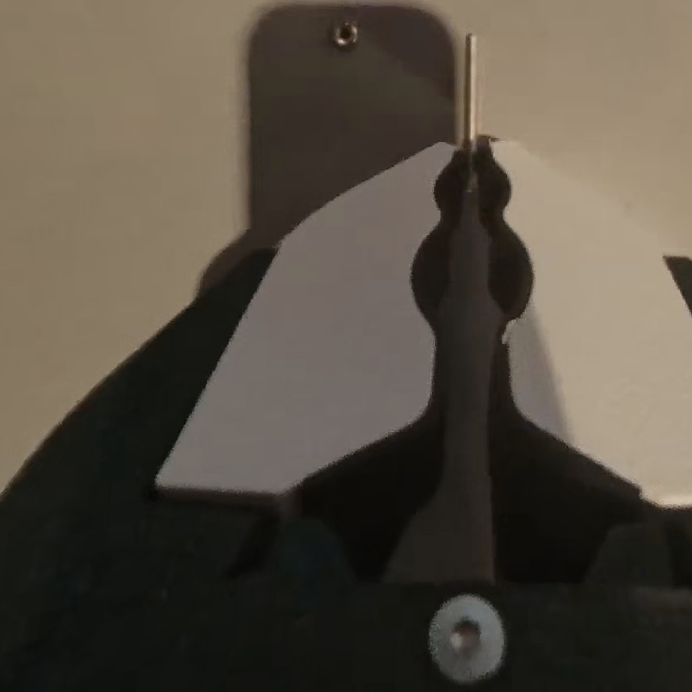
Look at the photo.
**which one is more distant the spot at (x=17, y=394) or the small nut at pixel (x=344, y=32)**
The spot at (x=17, y=394) is further.

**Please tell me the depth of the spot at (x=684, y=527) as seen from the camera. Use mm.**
62 mm from the camera.

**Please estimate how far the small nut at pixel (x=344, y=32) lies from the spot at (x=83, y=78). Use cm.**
It's about 6.1 cm.

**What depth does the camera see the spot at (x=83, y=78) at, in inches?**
5.9 in.

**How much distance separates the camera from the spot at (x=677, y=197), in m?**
Approximately 0.131 m.

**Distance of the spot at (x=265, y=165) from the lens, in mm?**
Roughly 147 mm.

